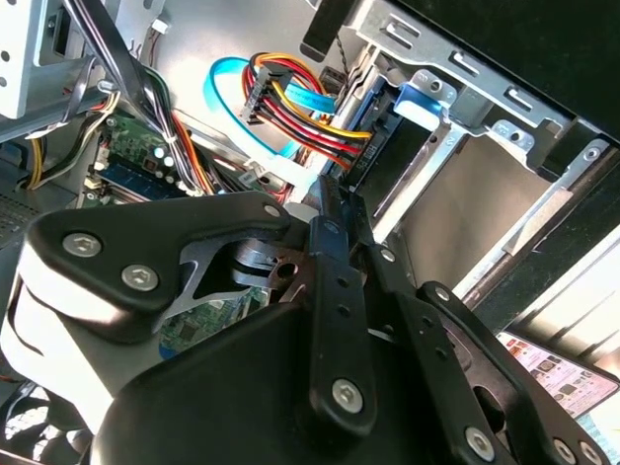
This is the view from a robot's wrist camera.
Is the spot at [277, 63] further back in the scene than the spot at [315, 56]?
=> Yes
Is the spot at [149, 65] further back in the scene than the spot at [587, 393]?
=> No
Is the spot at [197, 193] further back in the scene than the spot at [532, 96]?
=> Yes
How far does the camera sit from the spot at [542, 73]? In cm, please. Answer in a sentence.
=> It's about 11.7 cm away.
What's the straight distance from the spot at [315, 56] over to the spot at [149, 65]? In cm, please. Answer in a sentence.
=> The distance is about 21.7 cm.
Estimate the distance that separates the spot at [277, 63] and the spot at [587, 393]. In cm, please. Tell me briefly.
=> Looks like 45.8 cm.
